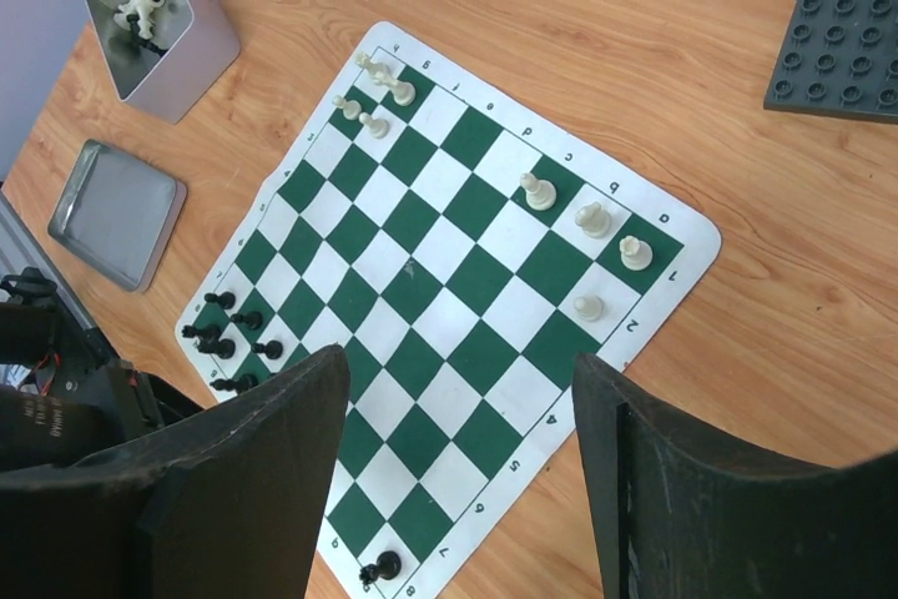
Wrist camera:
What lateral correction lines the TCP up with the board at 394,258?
left: 6cm
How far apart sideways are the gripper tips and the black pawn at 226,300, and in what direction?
left: 21cm
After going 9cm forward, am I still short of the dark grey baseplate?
yep
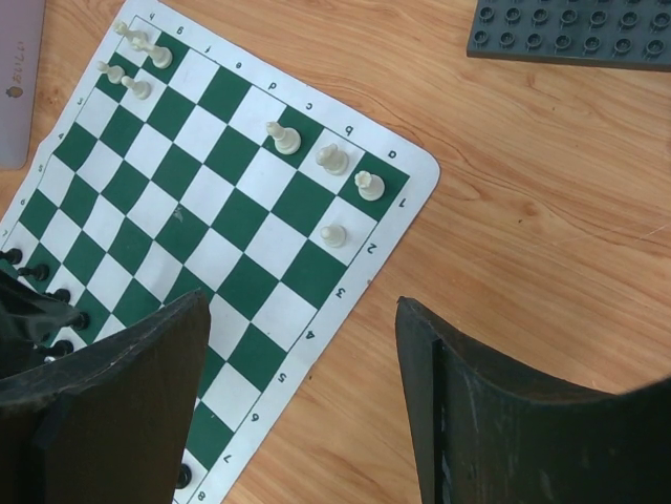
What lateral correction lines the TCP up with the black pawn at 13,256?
left: 28cm
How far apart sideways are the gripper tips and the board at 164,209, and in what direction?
left: 12cm
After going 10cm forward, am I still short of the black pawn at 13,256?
yep
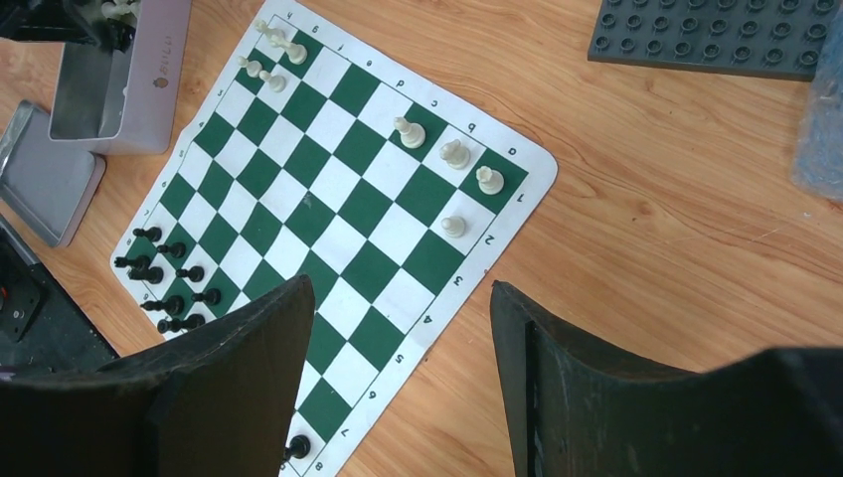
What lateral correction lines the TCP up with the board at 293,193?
left: 10cm
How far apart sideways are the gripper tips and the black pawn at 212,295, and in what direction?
left: 18cm
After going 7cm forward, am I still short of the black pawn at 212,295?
yep
